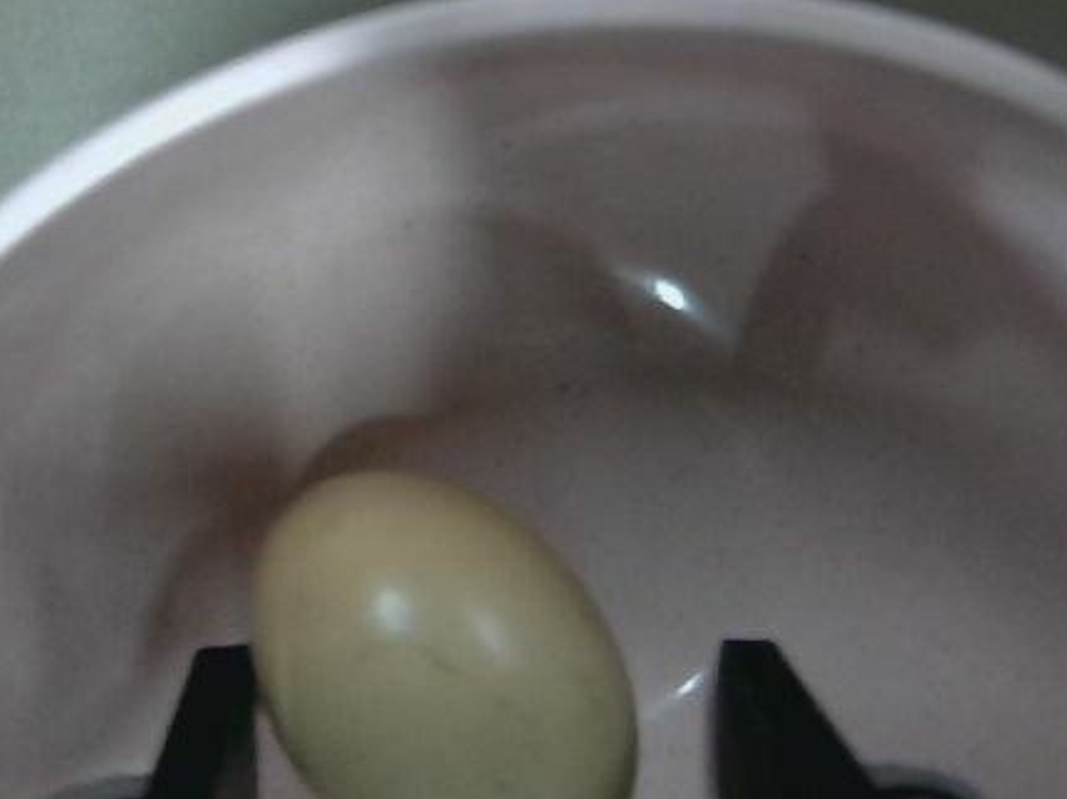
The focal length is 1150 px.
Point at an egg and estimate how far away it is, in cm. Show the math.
Pixel: (439, 666)
Edges: (258, 677), (627, 677)
Apparent size = 627 − 258 = 369 px
True size ≈ 4.6 cm
Distance from the camera = focal length × true size ÷ apparent size = 1150 × 4.6 ÷ 369 = 14.3 cm
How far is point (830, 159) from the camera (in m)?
0.128
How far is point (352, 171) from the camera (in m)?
0.138
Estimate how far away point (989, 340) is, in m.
0.132
